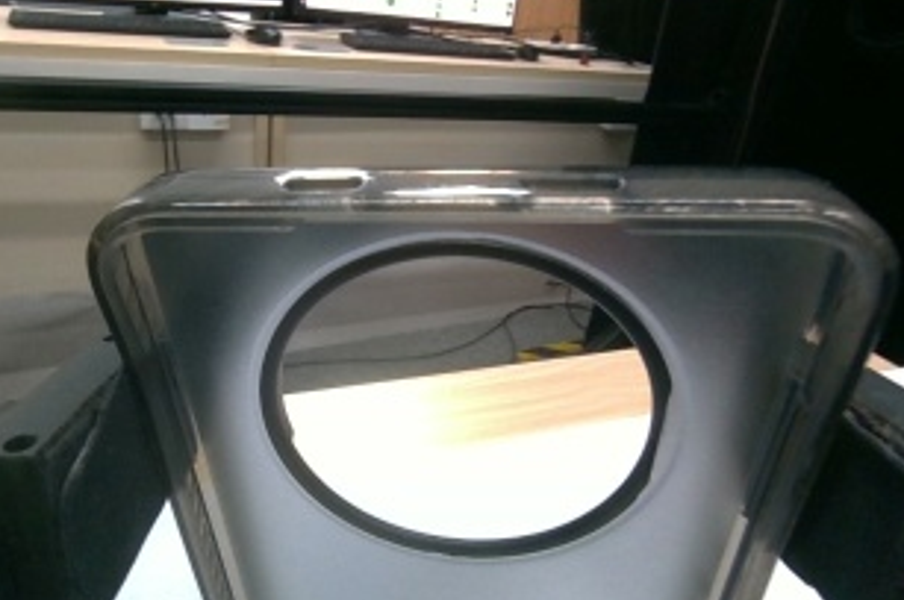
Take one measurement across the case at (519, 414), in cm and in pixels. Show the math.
Actual span ≈ 7.4 cm
Edges: (154, 414), (828, 414)
Span in the image = 828 - 154 = 674 px
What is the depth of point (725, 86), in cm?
130.5
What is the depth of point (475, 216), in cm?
6.3
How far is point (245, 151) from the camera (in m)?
1.350
